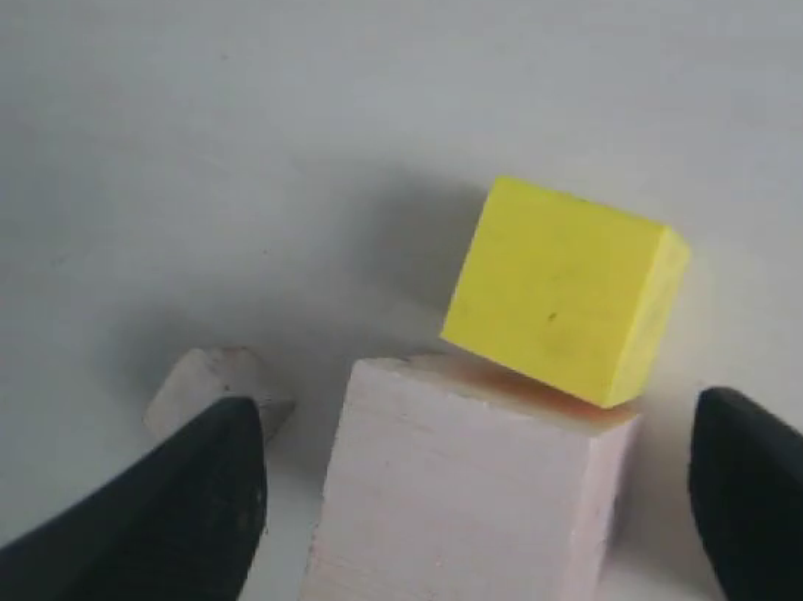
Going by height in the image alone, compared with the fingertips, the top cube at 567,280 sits higher.
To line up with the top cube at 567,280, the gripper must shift right.
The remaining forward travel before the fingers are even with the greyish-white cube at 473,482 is 7 centimeters.
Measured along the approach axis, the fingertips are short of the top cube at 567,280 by 11 centimeters.
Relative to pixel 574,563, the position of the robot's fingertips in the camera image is higher.
